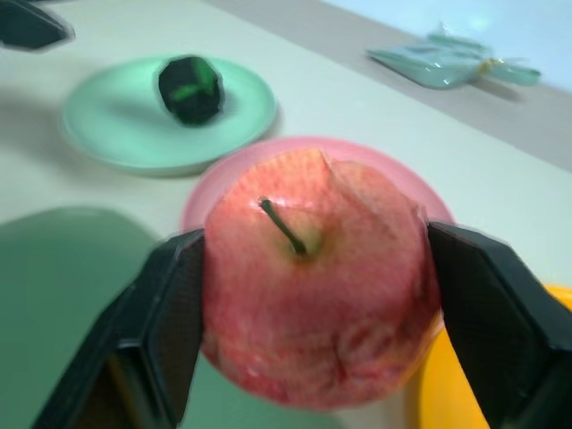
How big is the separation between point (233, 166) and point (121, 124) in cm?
13.4

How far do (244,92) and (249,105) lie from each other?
26mm

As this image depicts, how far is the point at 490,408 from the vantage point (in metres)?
0.068

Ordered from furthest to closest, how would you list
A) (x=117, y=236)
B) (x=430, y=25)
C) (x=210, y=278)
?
(x=430, y=25)
(x=117, y=236)
(x=210, y=278)

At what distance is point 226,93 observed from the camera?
0.388m

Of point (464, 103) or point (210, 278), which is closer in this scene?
point (210, 278)

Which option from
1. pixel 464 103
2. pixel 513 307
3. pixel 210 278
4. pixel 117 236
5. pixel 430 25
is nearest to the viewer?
pixel 513 307

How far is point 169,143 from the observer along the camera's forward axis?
1.073ft

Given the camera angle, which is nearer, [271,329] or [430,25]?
[271,329]

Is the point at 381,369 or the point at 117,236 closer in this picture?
the point at 381,369

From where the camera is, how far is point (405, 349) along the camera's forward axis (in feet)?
0.260

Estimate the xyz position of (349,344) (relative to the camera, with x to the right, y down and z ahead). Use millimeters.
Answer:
(15, 29, 78)

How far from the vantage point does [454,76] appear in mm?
469

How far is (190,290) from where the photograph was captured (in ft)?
0.262

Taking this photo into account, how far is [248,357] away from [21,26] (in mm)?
230

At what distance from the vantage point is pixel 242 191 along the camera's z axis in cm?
10.8

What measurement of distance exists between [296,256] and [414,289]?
0.029 metres

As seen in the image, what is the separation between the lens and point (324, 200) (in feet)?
0.327

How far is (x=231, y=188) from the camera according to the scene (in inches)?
4.35

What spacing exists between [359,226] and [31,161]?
1.038ft

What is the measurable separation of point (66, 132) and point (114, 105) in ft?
0.197

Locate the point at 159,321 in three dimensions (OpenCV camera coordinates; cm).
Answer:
(-2.2, 1.9, 6.3)

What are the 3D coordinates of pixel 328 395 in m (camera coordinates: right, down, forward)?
(0.010, 0.040, 0.078)
